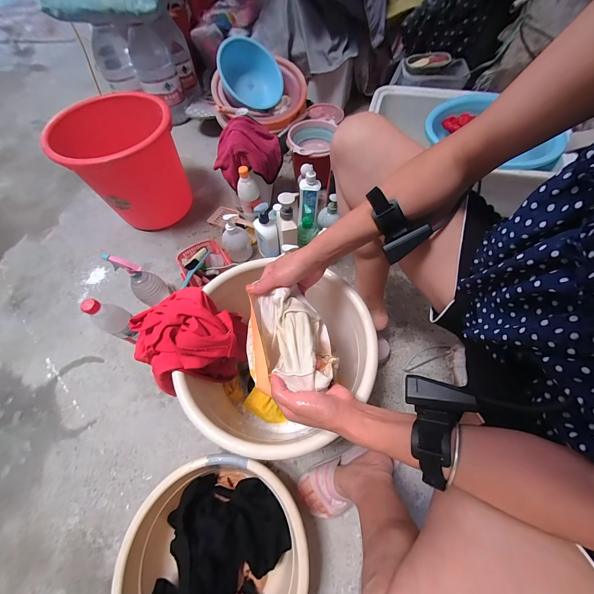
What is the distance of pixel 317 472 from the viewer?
55.1 centimetres

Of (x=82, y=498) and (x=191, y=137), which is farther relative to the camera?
(x=191, y=137)

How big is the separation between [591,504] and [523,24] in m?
1.260

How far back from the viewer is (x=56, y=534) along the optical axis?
543 millimetres

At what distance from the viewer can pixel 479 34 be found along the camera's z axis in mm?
920

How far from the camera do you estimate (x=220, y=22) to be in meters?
1.243

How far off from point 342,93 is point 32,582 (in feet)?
5.552

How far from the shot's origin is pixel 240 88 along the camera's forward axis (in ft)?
3.322

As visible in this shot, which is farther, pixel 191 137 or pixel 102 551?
pixel 191 137

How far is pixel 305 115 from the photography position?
3.298 feet

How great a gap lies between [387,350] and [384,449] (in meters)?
0.420

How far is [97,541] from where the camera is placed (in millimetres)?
538

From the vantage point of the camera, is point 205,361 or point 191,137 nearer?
point 205,361

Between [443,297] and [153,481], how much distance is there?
71.1 cm

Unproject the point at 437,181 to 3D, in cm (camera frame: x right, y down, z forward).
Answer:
(17.1, -14.0, 31.5)

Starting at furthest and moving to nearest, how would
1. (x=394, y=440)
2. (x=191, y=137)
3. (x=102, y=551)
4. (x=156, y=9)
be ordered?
(x=191, y=137)
(x=156, y=9)
(x=102, y=551)
(x=394, y=440)

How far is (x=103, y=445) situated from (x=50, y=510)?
140 mm

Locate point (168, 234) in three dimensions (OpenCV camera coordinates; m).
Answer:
(-0.459, -0.222, 0.926)

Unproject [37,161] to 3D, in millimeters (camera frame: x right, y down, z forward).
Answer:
(-1135, -592, 1138)

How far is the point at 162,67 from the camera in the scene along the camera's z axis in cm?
107.0

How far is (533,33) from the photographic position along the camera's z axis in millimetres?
782

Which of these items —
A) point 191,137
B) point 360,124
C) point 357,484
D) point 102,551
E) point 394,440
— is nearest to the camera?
point 394,440

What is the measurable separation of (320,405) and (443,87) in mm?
1161
